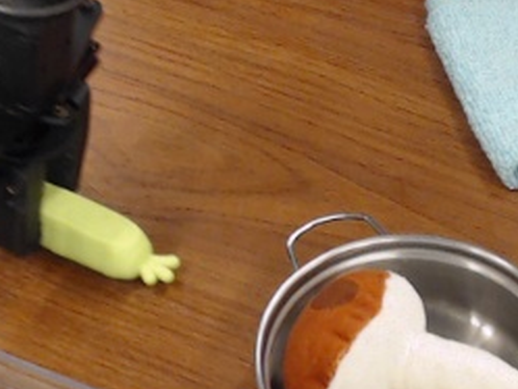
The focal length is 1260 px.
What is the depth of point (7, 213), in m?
0.420
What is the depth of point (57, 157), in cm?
46.0
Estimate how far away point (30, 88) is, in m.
0.399
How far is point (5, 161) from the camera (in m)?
0.410
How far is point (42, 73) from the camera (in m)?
0.400
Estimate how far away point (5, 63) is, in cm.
39.5
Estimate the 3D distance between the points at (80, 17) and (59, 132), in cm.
4.1
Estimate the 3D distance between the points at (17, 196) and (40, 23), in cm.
6.5
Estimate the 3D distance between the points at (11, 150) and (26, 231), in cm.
3.5
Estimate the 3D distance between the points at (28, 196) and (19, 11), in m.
0.074
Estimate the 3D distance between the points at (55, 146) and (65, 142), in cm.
0.6
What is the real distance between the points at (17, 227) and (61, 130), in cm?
4.2
